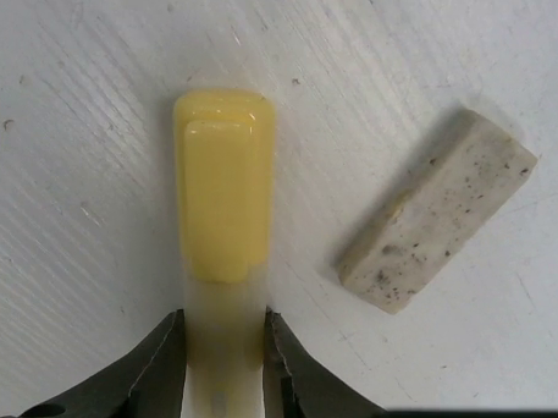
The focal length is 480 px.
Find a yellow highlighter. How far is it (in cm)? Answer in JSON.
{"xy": [225, 126], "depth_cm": 10.6}
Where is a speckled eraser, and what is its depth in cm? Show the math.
Pixel: (480, 165)
Opposite edges: (365, 299), (506, 132)
Size in the image = sqrt((506 - 365)**2 + (299 - 132)**2) = 219 px
Real size ~ 5.4 cm
Distance from the camera = focal length * real size / size in the image = 480 * 5.4 / 219 = 11.8 cm
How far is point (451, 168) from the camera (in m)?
0.116
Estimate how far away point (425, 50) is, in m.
0.111
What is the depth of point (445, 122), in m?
0.119
